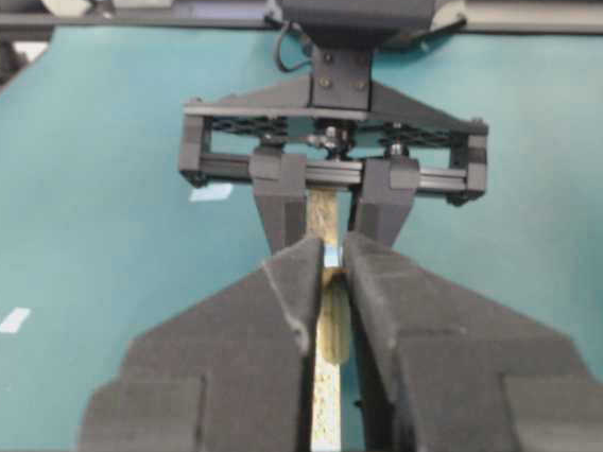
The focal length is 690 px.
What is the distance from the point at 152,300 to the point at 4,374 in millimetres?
82

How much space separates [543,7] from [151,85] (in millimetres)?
458

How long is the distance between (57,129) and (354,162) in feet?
1.036

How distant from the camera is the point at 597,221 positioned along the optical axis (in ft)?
1.406

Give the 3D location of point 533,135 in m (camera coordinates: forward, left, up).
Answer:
(0.530, -0.179, 0.070)

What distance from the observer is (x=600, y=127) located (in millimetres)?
535

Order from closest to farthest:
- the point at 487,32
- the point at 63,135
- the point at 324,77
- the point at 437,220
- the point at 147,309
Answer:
the point at 324,77 < the point at 147,309 < the point at 437,220 < the point at 63,135 < the point at 487,32

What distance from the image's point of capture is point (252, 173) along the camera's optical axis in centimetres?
33.1

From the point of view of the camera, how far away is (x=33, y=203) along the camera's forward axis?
1.561 ft

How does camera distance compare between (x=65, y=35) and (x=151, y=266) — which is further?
(x=65, y=35)

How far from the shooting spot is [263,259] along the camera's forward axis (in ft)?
1.347

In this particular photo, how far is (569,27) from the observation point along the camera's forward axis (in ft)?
2.273

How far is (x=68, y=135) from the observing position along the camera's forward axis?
556 mm

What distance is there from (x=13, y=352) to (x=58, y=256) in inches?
3.23

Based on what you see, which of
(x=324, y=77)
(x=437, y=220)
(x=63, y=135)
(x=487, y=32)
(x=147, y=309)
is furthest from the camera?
(x=487, y=32)

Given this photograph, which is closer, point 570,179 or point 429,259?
point 429,259

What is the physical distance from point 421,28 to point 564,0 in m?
0.626

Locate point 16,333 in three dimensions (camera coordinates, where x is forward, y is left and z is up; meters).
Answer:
(0.367, 0.151, -0.057)

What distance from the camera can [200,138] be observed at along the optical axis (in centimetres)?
34.0

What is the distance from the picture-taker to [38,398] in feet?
1.074

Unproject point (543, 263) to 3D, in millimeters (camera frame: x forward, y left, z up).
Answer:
(395, -139, -22)

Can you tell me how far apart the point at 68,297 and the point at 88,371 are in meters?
0.065
